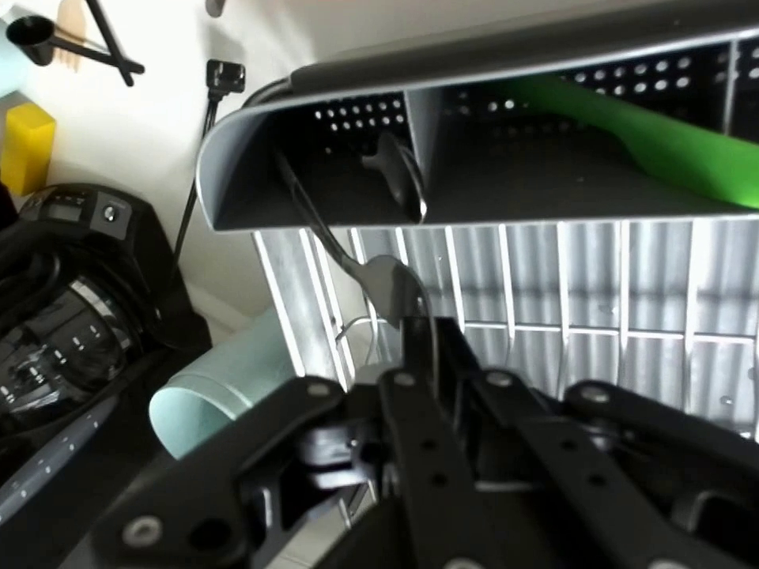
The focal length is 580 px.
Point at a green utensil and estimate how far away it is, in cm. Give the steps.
Location: (705, 154)
Edge pixels: (655, 177), (673, 119)
Size in the image = √((673 − 655)² + (177 − 119)²) = 61 px
True size ≈ 2.2 cm
Depth = focal length × true size / size in the image = 580 × 2.2 / 61 = 20.9 cm
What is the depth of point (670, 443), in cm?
10.5
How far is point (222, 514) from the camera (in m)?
0.088
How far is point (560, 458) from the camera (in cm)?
9.3
